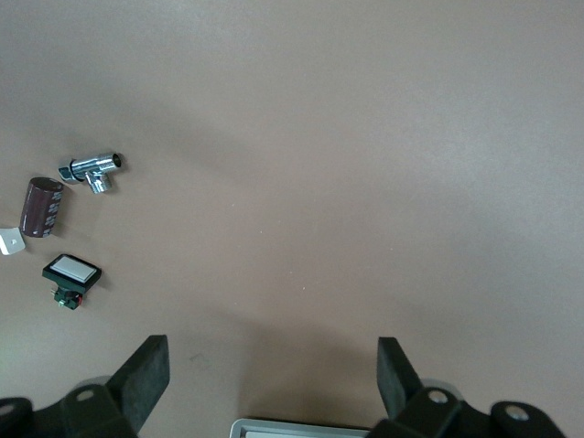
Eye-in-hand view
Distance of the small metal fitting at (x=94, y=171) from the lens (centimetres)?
36.4cm.
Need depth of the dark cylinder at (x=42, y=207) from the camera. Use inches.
14.7in.
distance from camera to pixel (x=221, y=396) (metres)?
0.480m.
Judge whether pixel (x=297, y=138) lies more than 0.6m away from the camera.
Nope.
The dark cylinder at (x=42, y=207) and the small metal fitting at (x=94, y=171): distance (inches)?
2.8in.
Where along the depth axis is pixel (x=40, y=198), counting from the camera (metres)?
0.370m.
